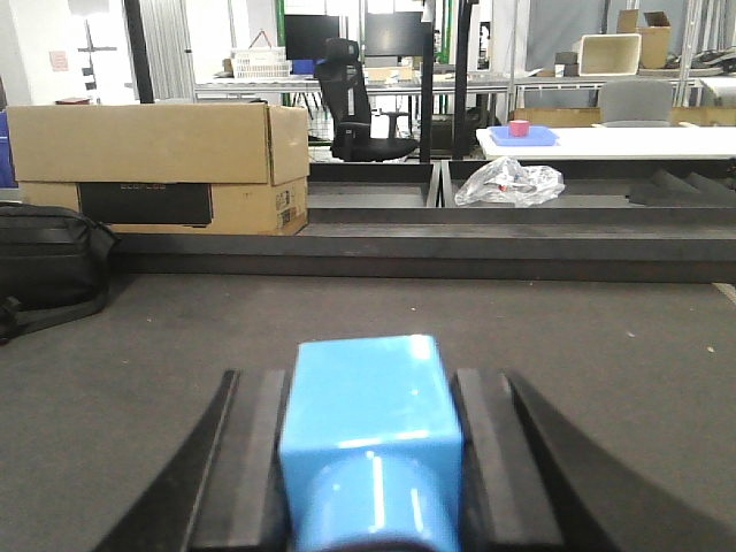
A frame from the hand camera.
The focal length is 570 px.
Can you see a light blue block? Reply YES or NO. YES
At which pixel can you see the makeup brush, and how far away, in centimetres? Makeup brush not visible
